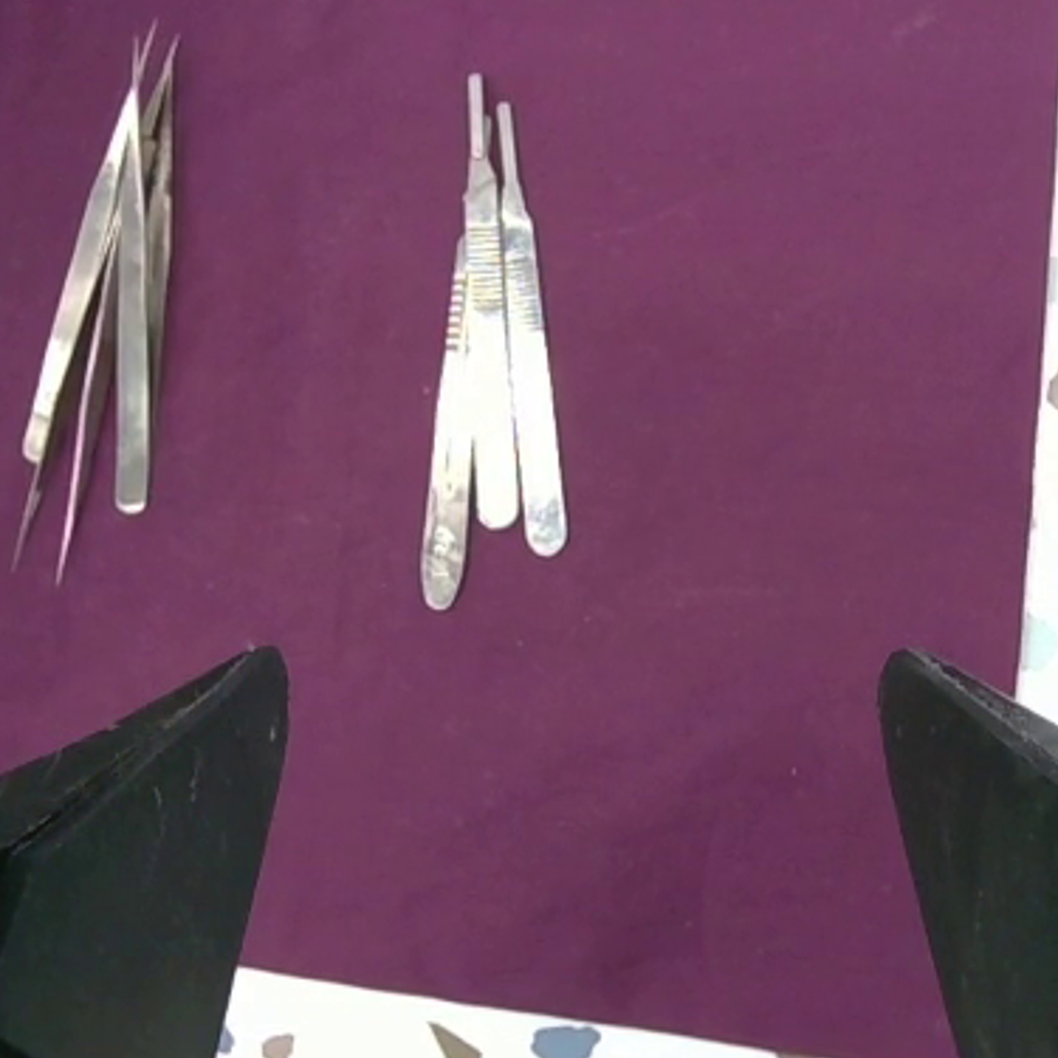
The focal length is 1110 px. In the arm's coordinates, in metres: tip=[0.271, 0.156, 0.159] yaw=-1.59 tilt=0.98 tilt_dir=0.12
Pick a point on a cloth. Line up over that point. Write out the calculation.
Cloth: pixel (585, 794)
Going straight down, the gripper lands at: (704, 660)
Gap right in the picture: about -0.032 m
Gap up in the picture: about -0.036 m
Picture right, in the arm's axes = (cos(yaw), sin(yaw)) = (cos(-1.59), sin(-1.59)) = (-0.019, -1.000)
Picture up, in the arm's axes = (-sin(yaw), cos(yaw)) = (1.000, -0.019)
Move = gap right * picture right + gap up * picture up = -0.032 * (-0.019, -1.000) + (-0.036) * (1.000, -0.019) = (-0.035, 0.033) m
New position = tip + move = (0.271, 0.156) + (-0.035, 0.033) = (0.236, 0.189) m
Distance to move = sqrt((-0.035)^2 + 0.033^2) = 0.048 m
Lined up to begin with (within 0.02 m)? 0.048 >= 0.02, so no
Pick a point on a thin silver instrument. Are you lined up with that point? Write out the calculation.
Thin silver instrument: pixel (529, 359)
Going straight down, the gripper lands at: (704, 660)
Gap right in the picture: about -0.046 m
Gap up in the picture: about 0.080 m
Picture right, in the arm's axes = (cos(yaw), sin(yaw)) = (cos(-1.59), sin(-1.59)) = (-0.019, -1.000)
Picture up, in the arm's axes = (-sin(yaw), cos(yaw)) = (1.000, -0.019)
Move = gap right * picture right + gap up * picture up = -0.046 * (-0.019, -1.000) + 0.080 * (1.000, -0.019) = (0.081, 0.044) m
New position = tip + move = (0.271, 0.156) + (0.081, 0.044) = (0.352, 0.200) m
Distance to move = sqrt(0.081^2 + 0.044^2) = 0.092 m
Lined up (within 0.02 m)? 0.092 >= 0.02, so no
